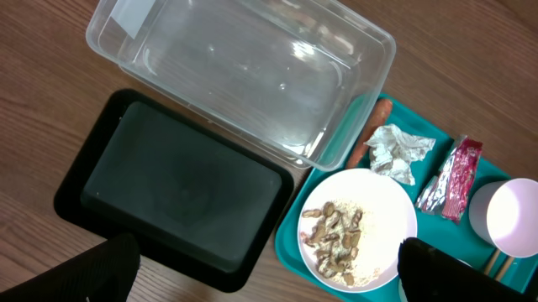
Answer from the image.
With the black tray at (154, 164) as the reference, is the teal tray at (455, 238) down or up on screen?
Down.

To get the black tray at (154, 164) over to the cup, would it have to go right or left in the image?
Right.

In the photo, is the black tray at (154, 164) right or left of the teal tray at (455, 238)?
Left.

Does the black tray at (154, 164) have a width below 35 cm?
Yes.

